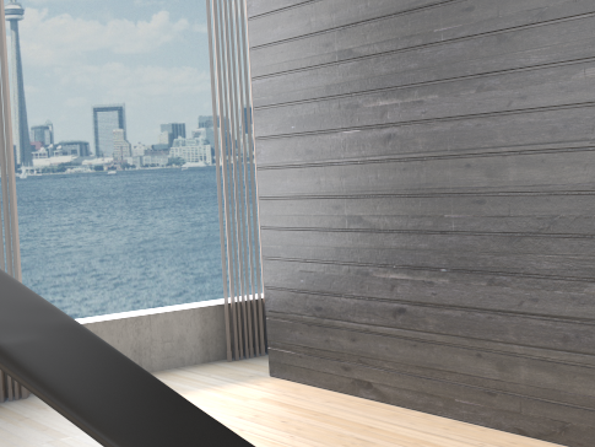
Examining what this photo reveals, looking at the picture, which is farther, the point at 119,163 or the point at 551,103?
the point at 119,163

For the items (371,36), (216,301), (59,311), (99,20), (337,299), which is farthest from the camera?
(99,20)

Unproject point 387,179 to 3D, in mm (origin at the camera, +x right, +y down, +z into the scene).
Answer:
(320, -156, 3869)

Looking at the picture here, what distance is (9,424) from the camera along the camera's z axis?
163 inches

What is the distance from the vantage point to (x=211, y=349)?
16.9 feet

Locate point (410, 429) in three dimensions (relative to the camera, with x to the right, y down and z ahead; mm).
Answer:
(372, 674, 3582)

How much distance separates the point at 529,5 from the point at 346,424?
152 centimetres

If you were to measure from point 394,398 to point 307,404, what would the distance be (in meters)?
0.34

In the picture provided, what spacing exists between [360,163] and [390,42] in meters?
0.48

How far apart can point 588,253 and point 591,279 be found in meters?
0.08

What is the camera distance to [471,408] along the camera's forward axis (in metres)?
3.58

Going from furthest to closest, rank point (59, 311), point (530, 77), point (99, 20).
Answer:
point (99, 20), point (530, 77), point (59, 311)

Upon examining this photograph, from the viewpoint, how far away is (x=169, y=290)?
33875 millimetres

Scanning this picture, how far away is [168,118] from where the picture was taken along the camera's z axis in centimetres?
3359

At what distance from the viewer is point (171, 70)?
110ft

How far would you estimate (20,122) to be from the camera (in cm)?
3345

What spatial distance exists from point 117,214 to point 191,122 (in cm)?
359

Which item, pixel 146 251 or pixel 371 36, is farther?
pixel 146 251

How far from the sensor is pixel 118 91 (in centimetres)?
3352

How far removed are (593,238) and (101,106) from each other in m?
31.4

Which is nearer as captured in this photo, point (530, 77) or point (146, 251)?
point (530, 77)

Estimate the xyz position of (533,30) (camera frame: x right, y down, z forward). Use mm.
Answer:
(704, -578, 3193)

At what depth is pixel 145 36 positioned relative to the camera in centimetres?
3346
